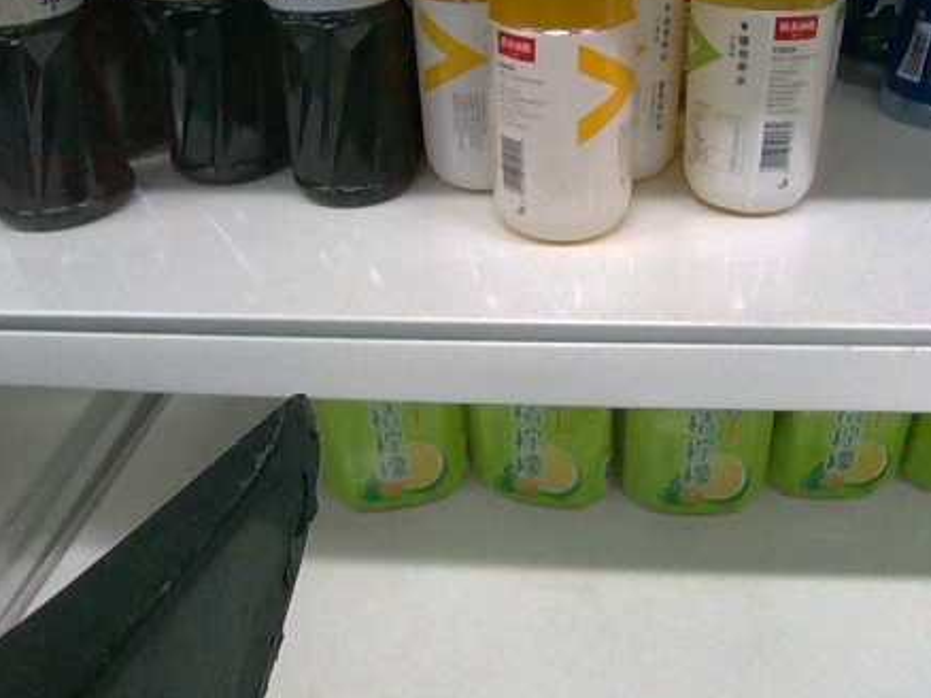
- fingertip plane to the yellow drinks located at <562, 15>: 25.9 centimeters
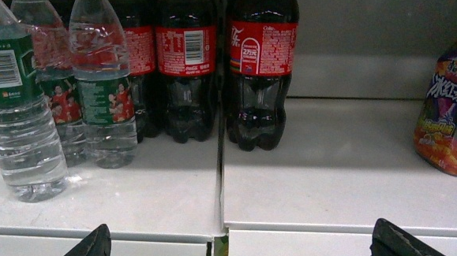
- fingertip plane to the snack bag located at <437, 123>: 27.7 centimeters
